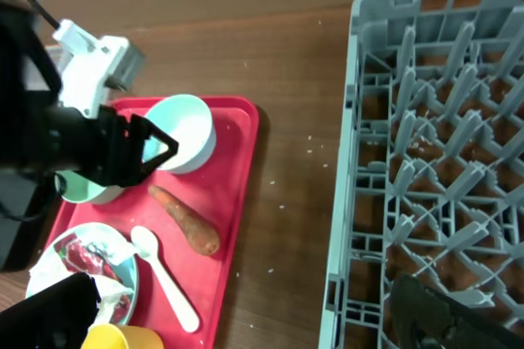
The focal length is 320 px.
### Lateral shift needed to align the end effector with the carrot? Use a full sentence.
Measured left/right from the fingertips, the carrot sits 2.0 inches to the left.

### Distance from the jaw tips to the carrot along the approach axis? Use a full sentence.
Along the tool axis, the carrot sits beyond the tool tip by 9.6 inches.

